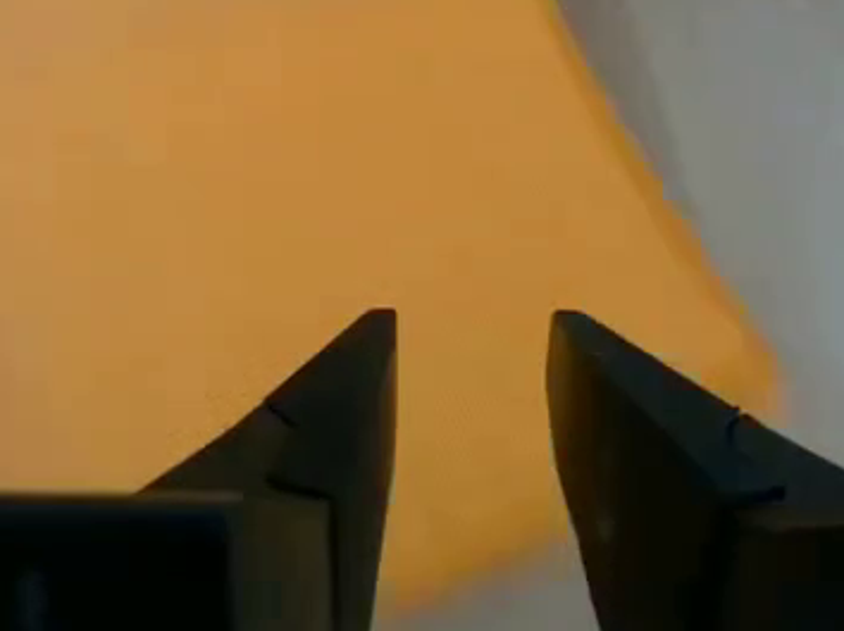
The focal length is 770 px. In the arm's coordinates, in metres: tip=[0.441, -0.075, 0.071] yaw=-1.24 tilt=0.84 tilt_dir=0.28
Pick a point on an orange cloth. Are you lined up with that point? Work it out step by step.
Orange cloth: at (187, 113)
Where the gripper would land if lowered vertically: (434, 450)
Gap right in the image ≈ -0.063 m
Gap up in the image ≈ 0.086 m
Image right, in the arm's axes = (cos(yaw), sin(yaw)) = (cos(-1.24), sin(-1.24)) = (0.325, -0.946)
Image up, in the arm's axes = (-sin(yaw), cos(yaw)) = (0.946, 0.325)
Move = gap right × image right + gap up × image up = -0.063 × (0.325, -0.946) + 0.086 × (0.946, 0.325) = (0.061, 0.088) m
Goal = tip + move = (0.441, -0.075) + (0.061, 0.088) = (0.502, 0.013) m
Length of the move = √(0.061² + 0.088²) = 0.107 m
Lined up (within 0.02 m)? 0.107 ≥ 0.02, so no
